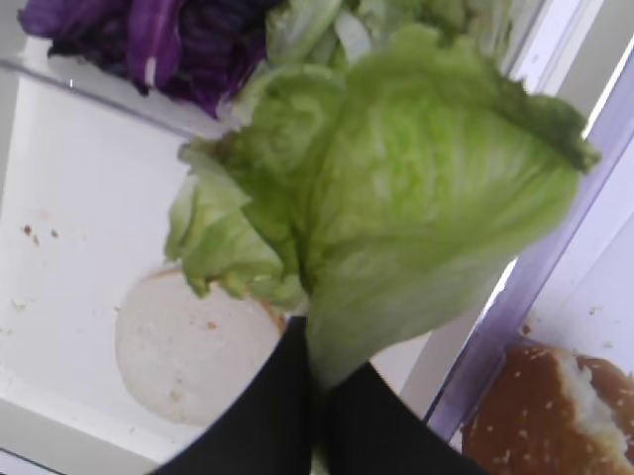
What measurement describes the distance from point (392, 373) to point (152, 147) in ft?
0.550

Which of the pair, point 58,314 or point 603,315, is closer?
point 603,315

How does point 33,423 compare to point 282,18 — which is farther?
point 33,423

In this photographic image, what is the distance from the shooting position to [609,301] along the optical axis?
22.8 cm

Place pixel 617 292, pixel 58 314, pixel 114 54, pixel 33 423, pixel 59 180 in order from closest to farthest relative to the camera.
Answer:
pixel 114 54
pixel 617 292
pixel 59 180
pixel 58 314
pixel 33 423

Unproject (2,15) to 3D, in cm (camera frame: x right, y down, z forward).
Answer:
(-14.1, -9.2, 21.6)

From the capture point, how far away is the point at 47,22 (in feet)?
0.625

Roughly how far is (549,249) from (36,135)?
0.836ft

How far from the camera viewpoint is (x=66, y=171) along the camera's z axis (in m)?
0.247

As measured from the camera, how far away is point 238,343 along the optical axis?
24.3cm

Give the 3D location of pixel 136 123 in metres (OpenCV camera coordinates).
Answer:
(-0.088, -0.048, 0.234)

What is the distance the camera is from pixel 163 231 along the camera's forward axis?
0.815 feet

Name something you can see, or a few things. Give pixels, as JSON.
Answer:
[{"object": "lettuce", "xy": [396, 199]}]

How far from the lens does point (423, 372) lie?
0.815 ft

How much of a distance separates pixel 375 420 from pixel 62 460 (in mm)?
284

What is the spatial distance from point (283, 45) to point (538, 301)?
166 millimetres

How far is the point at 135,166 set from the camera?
241mm

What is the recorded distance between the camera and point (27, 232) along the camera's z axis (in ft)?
0.857
